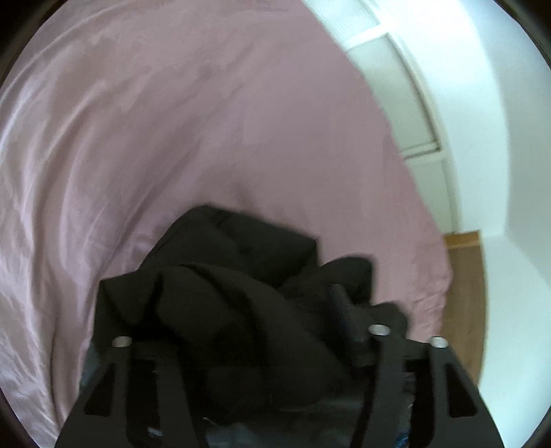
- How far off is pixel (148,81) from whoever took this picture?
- 149 mm
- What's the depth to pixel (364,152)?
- 484 mm
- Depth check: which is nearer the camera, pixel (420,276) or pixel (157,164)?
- Pixel (157,164)
